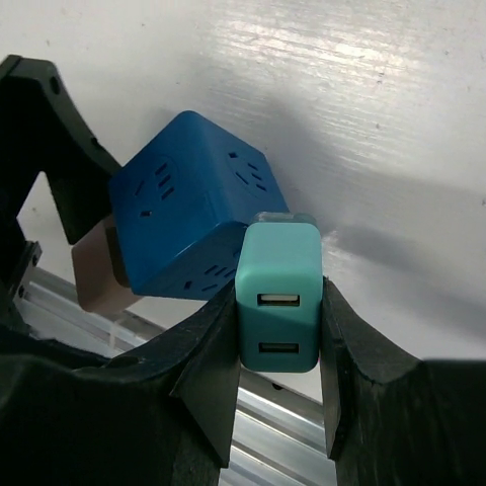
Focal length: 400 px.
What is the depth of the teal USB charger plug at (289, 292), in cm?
11.6
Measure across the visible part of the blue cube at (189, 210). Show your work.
True size: about 8.3 cm
Edge pixels: (127, 271), (254, 148)
Size in pixels = sqrt((254 - 127)^2 + (271 - 148)^2) = 177 px
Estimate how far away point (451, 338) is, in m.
0.197
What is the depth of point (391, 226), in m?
0.197
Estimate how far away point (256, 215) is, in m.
0.148
